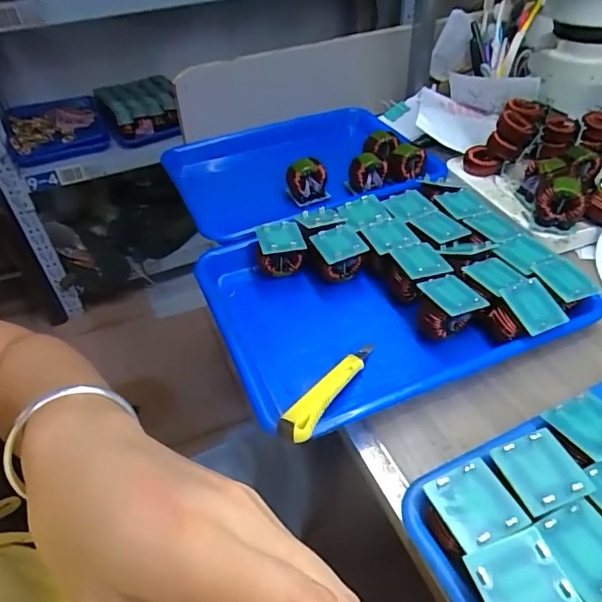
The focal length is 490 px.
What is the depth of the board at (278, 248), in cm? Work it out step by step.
Edge pixels: (281, 220), (281, 277)
Real span across the line of sight: about 5.9 cm
Span in the image = 277 - 220 = 57 px
Depth = focal length * real span / span in the image = 490 * 5.9 / 57 = 50.7 cm
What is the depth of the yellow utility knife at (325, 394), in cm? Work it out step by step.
Edge pixels: (367, 346), (293, 443)
Real span across the line of sight: about 9.8 cm
Span in the image = sqrt((367 - 293)^2 + (443 - 346)^2) = 122 px
Depth = focal length * real span / span in the image = 490 * 9.8 / 122 = 39.4 cm
